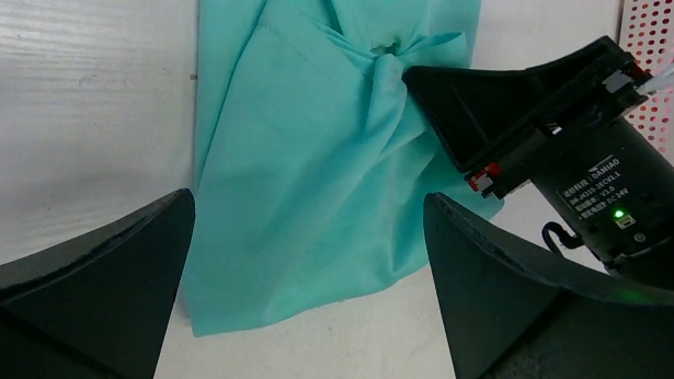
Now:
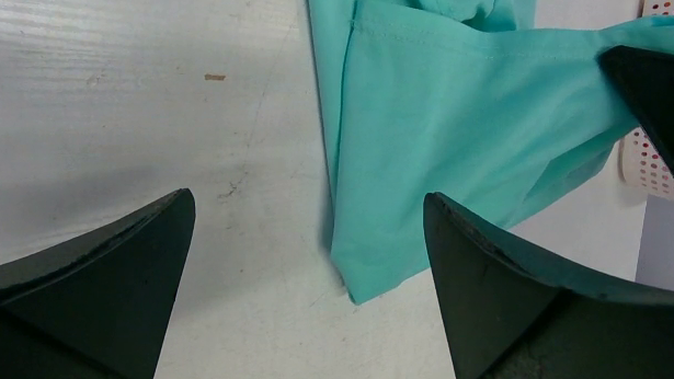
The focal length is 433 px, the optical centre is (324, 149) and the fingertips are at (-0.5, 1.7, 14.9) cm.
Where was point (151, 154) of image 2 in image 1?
[138, 151]
